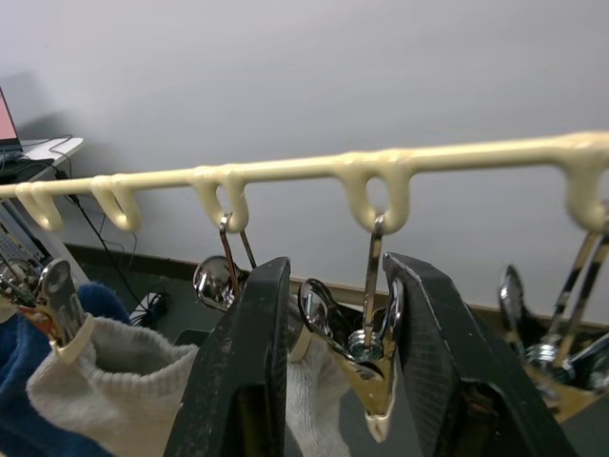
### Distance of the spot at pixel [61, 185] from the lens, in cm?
13.3

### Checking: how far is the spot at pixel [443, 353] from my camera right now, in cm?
6.4

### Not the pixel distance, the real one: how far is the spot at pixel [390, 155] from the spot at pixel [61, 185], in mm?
117

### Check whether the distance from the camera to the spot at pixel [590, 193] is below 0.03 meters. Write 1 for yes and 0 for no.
0

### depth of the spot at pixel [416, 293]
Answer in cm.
8.0

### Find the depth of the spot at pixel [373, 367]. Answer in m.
0.103

